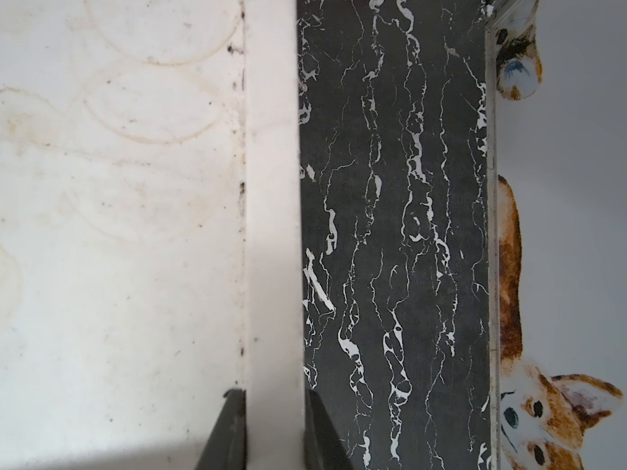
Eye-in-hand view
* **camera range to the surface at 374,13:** 17.4 inches
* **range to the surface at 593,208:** 14.6 inches
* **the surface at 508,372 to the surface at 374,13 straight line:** 19.0 inches
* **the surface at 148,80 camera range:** 4.1 inches
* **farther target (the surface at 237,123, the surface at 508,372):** the surface at 508,372
